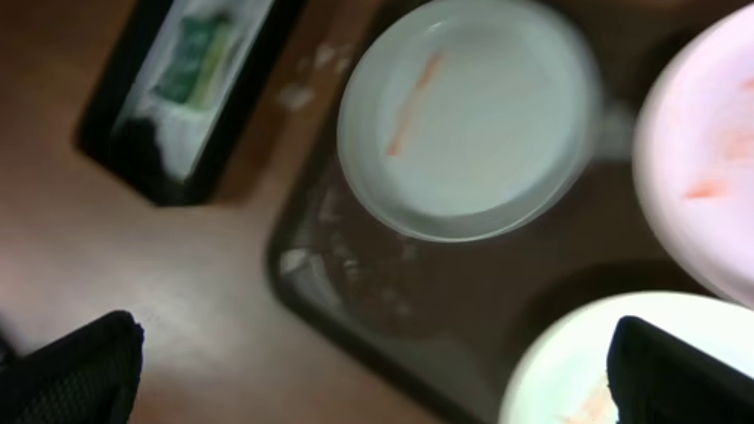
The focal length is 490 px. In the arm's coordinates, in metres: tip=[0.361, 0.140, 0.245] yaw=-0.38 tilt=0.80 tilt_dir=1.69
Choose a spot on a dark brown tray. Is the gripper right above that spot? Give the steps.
Dark brown tray: pixel (435, 310)
Where the gripper would land: (547, 303)
Offset right in the image ≈ -0.076 m
Offset up in the image ≈ -0.006 m
Image right, in the arm's axes = (cos(yaw), sin(yaw)) = (cos(-0.38), sin(-0.38)) = (0.929, -0.371)
Image up, in the arm's axes = (-sin(yaw), cos(yaw)) = (0.371, 0.929)
Move = offset right × image right + offset up × image up = -0.076 × (0.929, -0.371) + (-0.006) × (0.371, 0.929) = (-0.073, 0.023) m
New position = tip + move = (0.361, 0.140) + (-0.073, 0.023) = (0.288, 0.163) m
Distance to move = √((-0.073)² + 0.023²) = 0.077 m
Lined up (within 0.02 m)? 0.077 ≥ 0.02, so no
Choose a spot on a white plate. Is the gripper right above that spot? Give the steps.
White plate: pixel (472, 103)
Where the gripper would land: (547, 303)
Offset right in the image ≈ -0.042 m
Offset up in the image ≈ 0.142 m
Image right, in the arm's axes = (cos(yaw), sin(yaw)) = (cos(-0.38), sin(-0.38)) = (0.929, -0.371)
Image up, in the arm's axes = (-sin(yaw), cos(yaw)) = (0.371, 0.929)
Move = offset right × image right + offset up × image up = -0.042 × (0.929, -0.371) + 0.142 × (0.371, 0.929) = (0.014, 0.148) m
New position = tip + move = (0.361, 0.140) + (0.014, 0.148) = (0.375, 0.288) m
Distance to move = √(0.014² + 0.148²) = 0.149 m
Lined up (within 0.02 m)? 0.149 ≥ 0.02, so no
